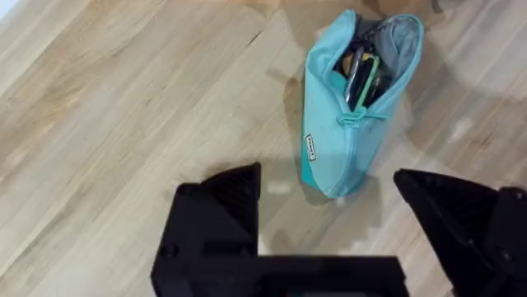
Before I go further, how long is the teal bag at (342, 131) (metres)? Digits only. 0.230
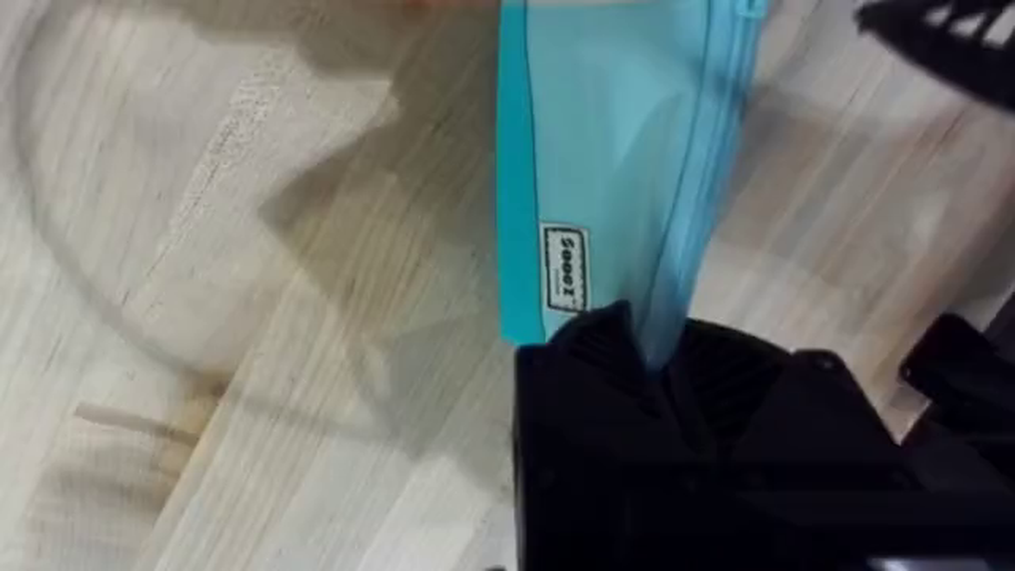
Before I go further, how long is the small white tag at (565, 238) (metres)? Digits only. 0.032
